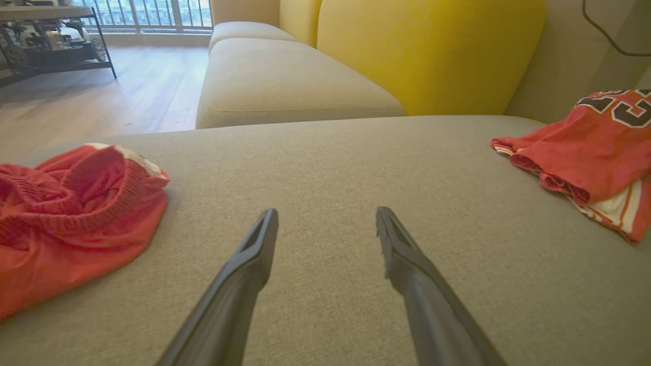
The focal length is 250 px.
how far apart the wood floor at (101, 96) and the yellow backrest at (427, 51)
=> about 1886 millimeters
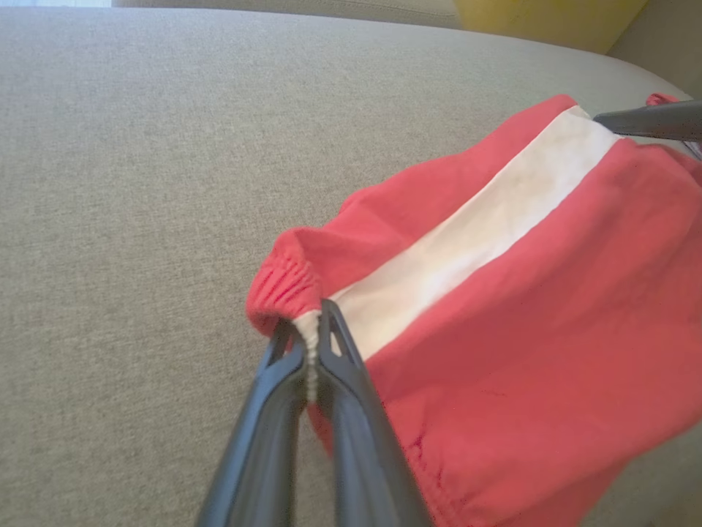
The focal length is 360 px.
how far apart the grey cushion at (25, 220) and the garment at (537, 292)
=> about 230 millimeters
